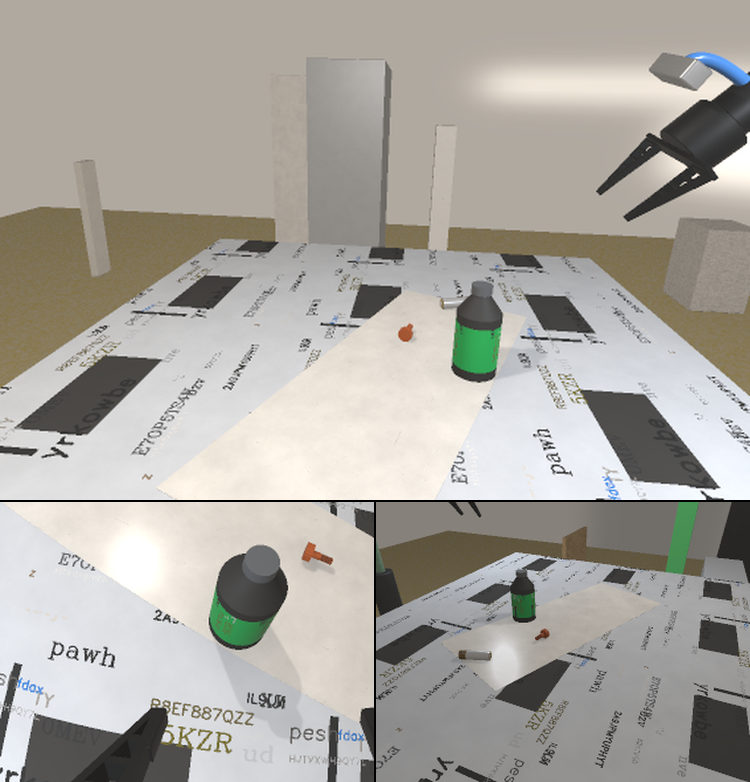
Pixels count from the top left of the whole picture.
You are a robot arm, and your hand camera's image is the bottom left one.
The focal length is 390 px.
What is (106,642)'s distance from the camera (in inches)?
16.91

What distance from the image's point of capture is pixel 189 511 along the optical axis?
19.30 inches

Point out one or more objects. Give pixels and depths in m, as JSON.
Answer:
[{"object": "bolt", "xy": [315, 555], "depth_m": 0.458}, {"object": "bottle", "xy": [247, 597], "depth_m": 0.332}]

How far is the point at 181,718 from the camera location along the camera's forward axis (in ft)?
1.332

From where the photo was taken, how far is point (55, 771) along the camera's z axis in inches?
15.05

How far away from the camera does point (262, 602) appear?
334mm

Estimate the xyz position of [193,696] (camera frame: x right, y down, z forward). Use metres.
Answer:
(0.006, 0.058, 0.414)

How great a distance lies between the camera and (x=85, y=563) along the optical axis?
18.11 inches

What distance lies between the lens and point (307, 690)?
0.418m

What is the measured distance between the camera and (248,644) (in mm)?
416
